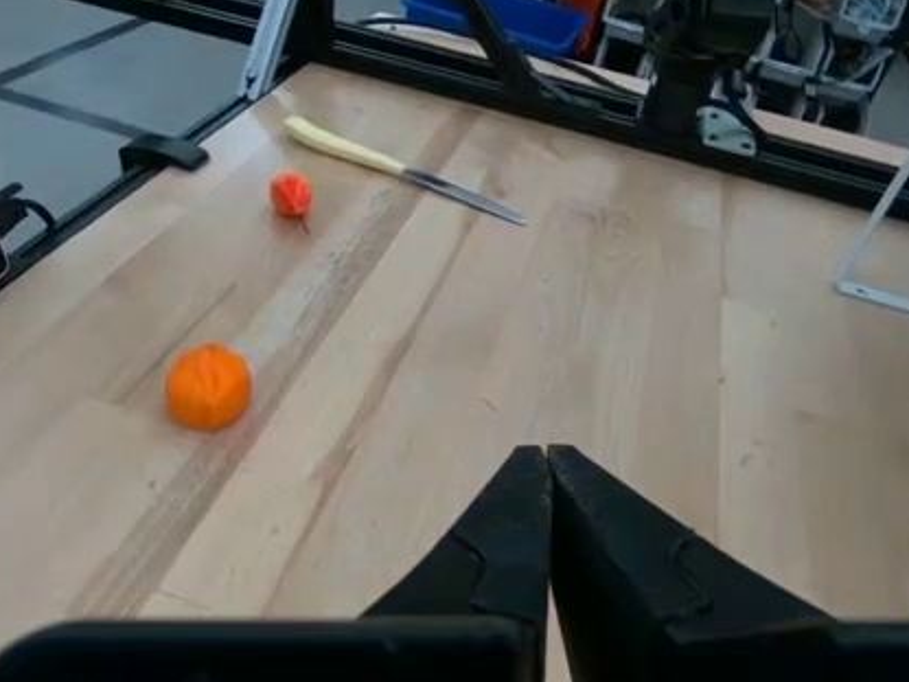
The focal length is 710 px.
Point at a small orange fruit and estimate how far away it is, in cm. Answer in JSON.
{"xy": [209, 380], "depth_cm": 34.4}
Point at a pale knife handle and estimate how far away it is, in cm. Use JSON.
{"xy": [309, 137], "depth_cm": 57.2}
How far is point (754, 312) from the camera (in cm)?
50.1
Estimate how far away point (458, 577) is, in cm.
6.5
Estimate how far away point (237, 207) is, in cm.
50.2
